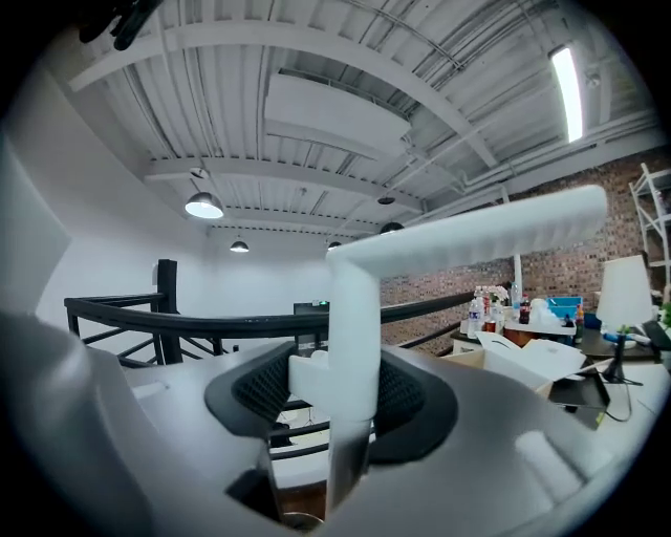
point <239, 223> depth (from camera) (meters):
4.84
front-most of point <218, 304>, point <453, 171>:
point <453, 171>
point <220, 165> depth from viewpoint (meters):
1.92
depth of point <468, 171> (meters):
2.11
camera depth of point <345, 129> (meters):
1.38
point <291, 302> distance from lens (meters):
5.76
